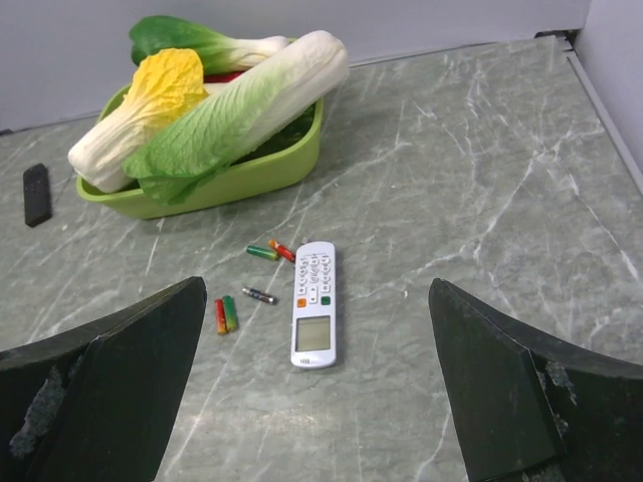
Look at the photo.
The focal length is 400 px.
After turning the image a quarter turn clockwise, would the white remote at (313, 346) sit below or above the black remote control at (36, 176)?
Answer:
Below.
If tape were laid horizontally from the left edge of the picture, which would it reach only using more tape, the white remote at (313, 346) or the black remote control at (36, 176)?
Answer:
The white remote.
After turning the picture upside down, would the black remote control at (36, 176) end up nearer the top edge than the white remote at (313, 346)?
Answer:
No.
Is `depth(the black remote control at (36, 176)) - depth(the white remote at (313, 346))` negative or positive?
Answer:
Positive.
